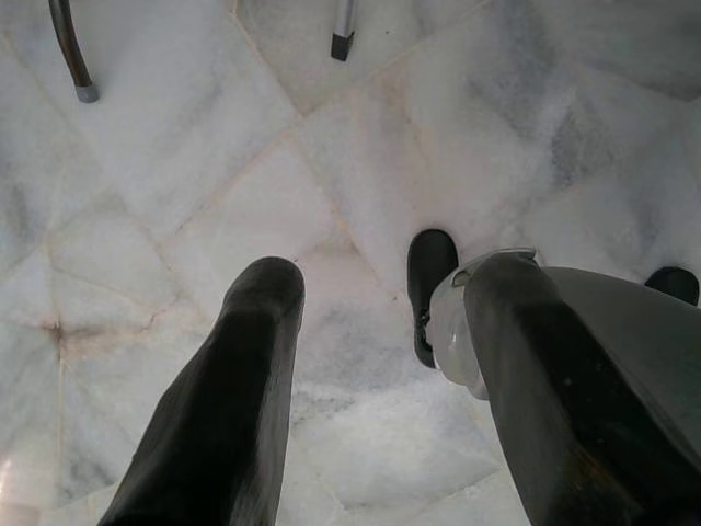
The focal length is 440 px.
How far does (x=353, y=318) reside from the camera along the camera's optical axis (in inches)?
24.38

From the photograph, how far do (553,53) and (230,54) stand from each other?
0.42m

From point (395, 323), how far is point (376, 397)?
0.11 meters

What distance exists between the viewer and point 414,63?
1.862 feet

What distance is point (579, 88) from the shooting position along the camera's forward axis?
559 mm

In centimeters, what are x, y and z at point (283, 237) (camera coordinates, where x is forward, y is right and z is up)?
(61.0, -9.4, 3.8)

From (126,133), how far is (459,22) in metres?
0.47

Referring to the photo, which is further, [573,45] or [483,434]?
[483,434]

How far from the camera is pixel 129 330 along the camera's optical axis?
64.5 cm

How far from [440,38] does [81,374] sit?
27.55 inches

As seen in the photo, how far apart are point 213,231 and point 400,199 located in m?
0.26

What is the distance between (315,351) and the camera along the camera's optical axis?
629 millimetres

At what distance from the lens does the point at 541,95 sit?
1.848ft

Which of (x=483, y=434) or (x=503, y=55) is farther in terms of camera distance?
(x=483, y=434)

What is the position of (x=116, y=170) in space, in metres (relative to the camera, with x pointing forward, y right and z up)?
(0.612, -0.328, 0.132)

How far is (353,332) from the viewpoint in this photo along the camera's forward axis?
62.2cm

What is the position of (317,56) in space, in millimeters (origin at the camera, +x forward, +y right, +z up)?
(574, -44, 273)

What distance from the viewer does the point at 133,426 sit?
0.66 metres

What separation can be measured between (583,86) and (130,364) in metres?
0.74

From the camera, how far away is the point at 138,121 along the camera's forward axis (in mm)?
599
